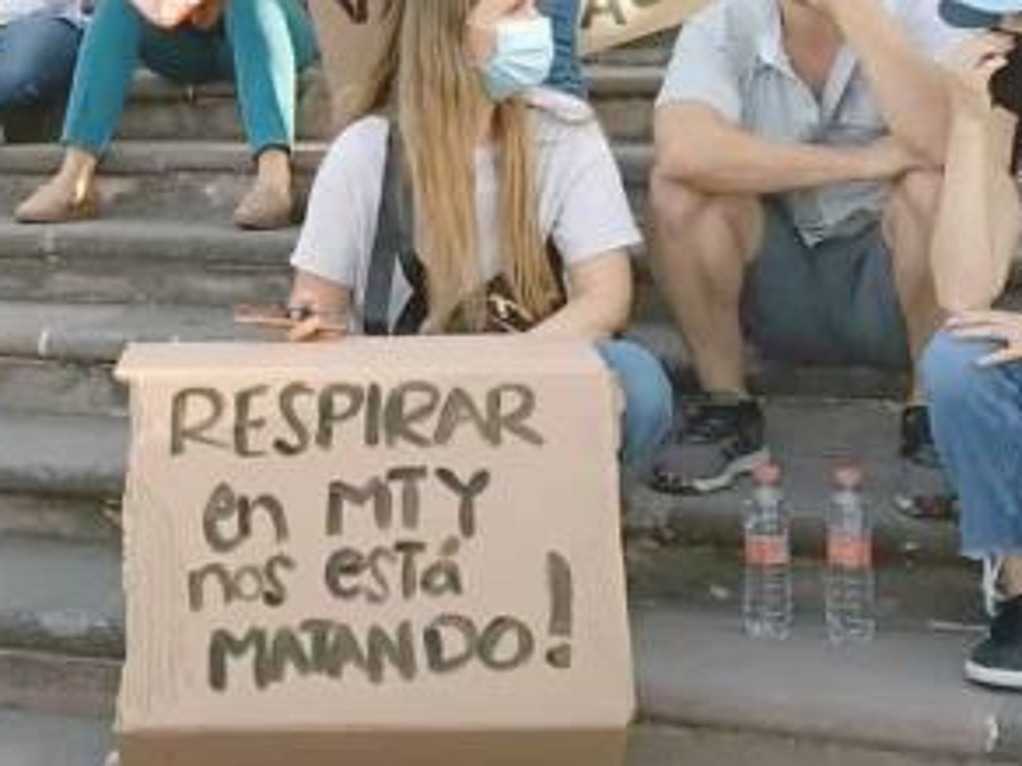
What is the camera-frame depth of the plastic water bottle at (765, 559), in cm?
383.0
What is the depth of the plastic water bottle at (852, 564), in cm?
377.5
